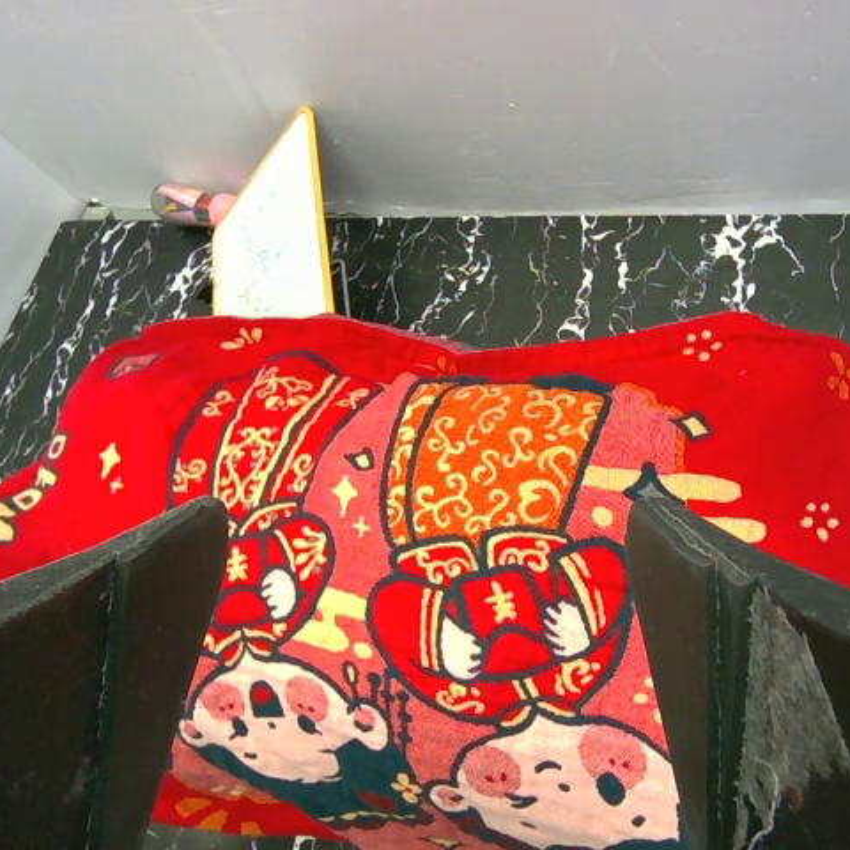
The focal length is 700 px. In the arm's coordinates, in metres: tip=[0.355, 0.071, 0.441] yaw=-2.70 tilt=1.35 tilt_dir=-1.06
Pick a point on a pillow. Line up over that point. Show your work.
Pillow: pixel (422, 672)
Spot straight below the gripper: (579, 659)
Gap right in the image ≈ -0.081 m
Gap up in the image ≈ -0.003 m
Image right, in the arm's axes = (cos(yaw), sin(yaw)) = (cos(-2.70), sin(-2.70)) = (-0.904, -0.427)
Image up, in the arm's axes = (-sin(yaw), cos(yaw)) = (0.427, -0.904)
Move = gap right * image right + gap up * image up = -0.081 * (-0.904, -0.427) + (-0.003) * (0.427, -0.904) = (0.072, 0.037) m
New position = tip + move = (0.355, 0.071) + (0.072, 0.037) = (0.427, 0.108) m
Distance to move = sqrt(0.072^2 + 0.037^2) = 0.081 m
Lined up already (within 0.02 m)? 0.081 >= 0.02, so no
